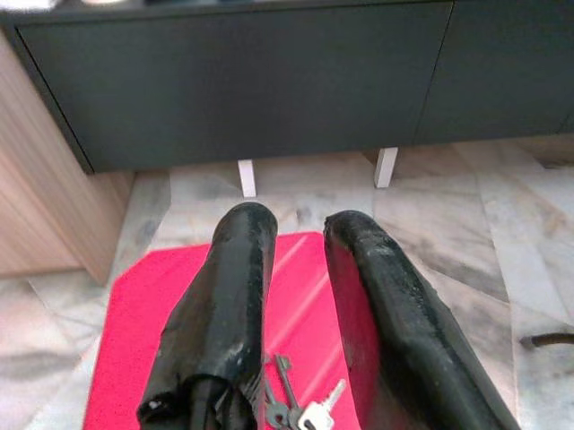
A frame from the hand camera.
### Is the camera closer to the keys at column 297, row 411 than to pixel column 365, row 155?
Yes

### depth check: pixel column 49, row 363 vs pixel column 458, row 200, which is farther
Pixel column 458, row 200

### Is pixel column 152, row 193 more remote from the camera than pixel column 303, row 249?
Yes

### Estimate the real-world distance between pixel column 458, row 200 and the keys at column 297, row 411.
903 millimeters

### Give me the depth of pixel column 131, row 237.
955 millimeters

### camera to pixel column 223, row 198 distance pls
1043 millimeters

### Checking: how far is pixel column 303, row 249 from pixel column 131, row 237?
710 millimeters

